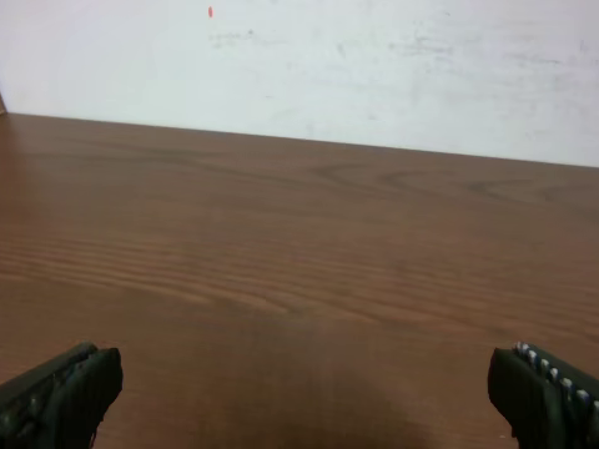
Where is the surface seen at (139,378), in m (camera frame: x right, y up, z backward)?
(-0.108, -0.104, -0.274)

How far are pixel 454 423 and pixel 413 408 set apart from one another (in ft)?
0.09

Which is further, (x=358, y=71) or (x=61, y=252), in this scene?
(x=358, y=71)

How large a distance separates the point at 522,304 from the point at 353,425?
0.632 feet

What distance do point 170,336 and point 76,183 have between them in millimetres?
276

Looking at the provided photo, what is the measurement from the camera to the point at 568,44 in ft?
1.64

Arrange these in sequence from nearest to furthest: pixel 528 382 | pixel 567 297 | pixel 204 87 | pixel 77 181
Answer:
pixel 528 382, pixel 567 297, pixel 77 181, pixel 204 87

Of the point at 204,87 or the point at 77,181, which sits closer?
the point at 77,181

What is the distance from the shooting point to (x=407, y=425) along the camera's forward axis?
0.830ft

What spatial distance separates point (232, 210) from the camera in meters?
0.45

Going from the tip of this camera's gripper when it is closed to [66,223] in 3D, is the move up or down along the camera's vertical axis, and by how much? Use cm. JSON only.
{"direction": "up", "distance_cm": 3.4}

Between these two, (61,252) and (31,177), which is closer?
(61,252)

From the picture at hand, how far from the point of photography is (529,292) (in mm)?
357

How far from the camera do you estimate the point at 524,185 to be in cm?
52.7

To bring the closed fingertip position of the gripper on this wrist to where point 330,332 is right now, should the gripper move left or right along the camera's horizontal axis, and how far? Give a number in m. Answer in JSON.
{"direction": "right", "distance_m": 0.022}

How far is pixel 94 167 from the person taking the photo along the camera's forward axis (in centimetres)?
51.5

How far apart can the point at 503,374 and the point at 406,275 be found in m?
0.28

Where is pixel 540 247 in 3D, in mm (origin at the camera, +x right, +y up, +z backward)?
(253, -24, -416)

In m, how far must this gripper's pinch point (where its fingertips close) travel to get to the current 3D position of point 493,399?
0.05

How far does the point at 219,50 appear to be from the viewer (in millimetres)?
560

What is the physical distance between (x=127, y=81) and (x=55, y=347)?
43.7cm

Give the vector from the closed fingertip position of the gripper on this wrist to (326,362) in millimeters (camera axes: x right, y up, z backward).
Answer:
(18, -65, -194)

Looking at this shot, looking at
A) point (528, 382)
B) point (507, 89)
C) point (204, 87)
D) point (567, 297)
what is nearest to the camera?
point (528, 382)

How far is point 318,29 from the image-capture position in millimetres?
529

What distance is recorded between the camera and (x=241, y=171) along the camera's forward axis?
52.3 cm

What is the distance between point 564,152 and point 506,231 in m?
0.24

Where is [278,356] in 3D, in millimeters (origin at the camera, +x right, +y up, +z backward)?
(-15, -95, -293)
